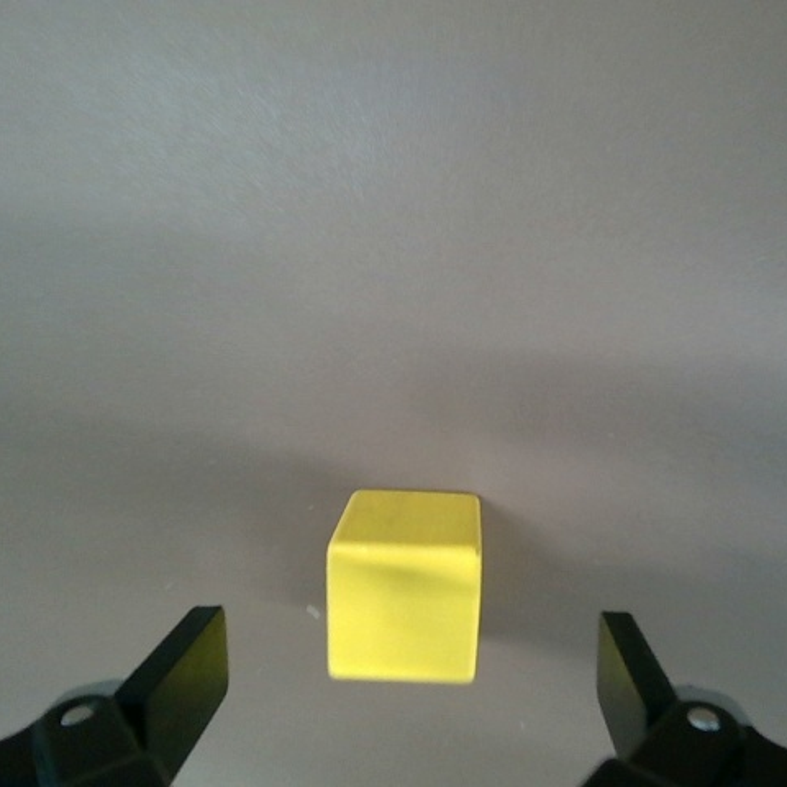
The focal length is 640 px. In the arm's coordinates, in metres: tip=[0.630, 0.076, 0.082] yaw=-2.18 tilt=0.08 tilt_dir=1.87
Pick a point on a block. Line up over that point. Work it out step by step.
Block: at (402, 548)
Spot straight below the gripper: (431, 557)
Error right in the image ≈ -0.009 m
Error up in the image ≈ 0.003 m
Image right, in the arm's axes = (cos(yaw), sin(yaw)) = (cos(-2.18), sin(-2.18)) = (-0.572, -0.820)
Image up, in the arm's axes = (-sin(yaw), cos(yaw)) = (0.820, -0.572)
Move = error right × image right + error up × image up = -0.009 × (-0.572, -0.820) + 0.003 × (0.820, -0.572) = (0.008, 0.006) m
New position = tip + move = (0.630, 0.076) + (0.008, 0.006) = (0.638, 0.082) m
Distance to move = √(0.008² + 0.006²) = 0.010 m
Lined up before moving (within 0.02 m)? 0.010 < 0.02, so yes
